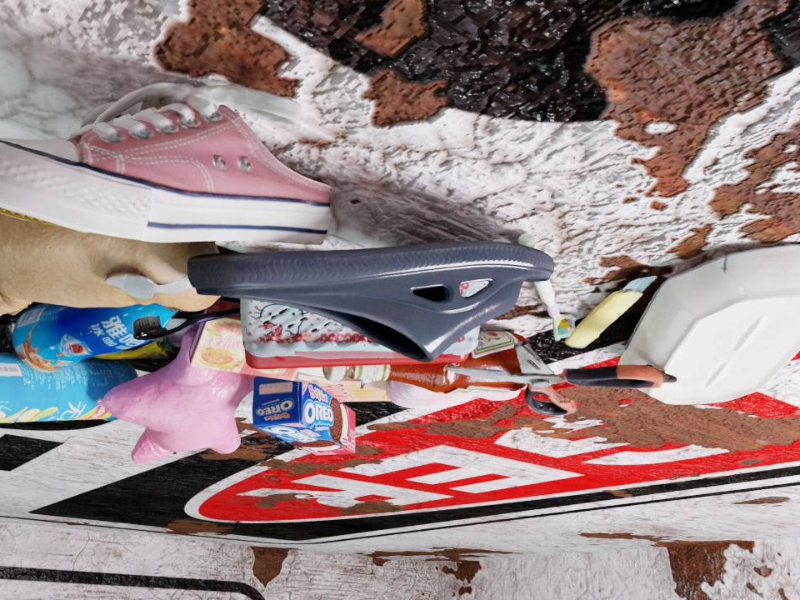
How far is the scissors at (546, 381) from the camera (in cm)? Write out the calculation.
Opposite edges: (446, 367), (675, 380)
True size across the view ≈ 21.3 cm
Apparent size = √((675 - 446)² + (380 - 367)²) = 229 px
Focal length ≈ 760 px
Distance = focal length × true size / apparent size = 760 × 21.3 / 229 = 70.7 cm
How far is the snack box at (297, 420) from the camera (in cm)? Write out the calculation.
Opposite edges: (252, 411), (354, 423)
True size across the view ≈ 11.8 cm
Apparent size = √((354 - 252)² + (423 - 411)²) = 103 px
Distance = focal length × true size / apparent size = 760 × 11.8 / 103 = 87.1 cm
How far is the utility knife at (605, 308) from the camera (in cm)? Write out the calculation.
Opposite edges: (572, 347), (648, 276)
True size across the view ≈ 9.7 cm
Apparent size = √((648 - 572)² + (347 - 276)²) = 104 px
Distance = focal length × true size / apparent size = 760 × 9.7 / 104 = 70.9 cm
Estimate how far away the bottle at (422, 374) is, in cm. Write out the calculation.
Opposite edges: (321, 369), (520, 365)
True size across the view ≈ 19.3 cm
Apparent size = √((520 - 321)² + (369 - 365)²) = 199 px
Distance = focal length × true size / apparent size = 760 × 19.3 / 199 = 73.7 cm
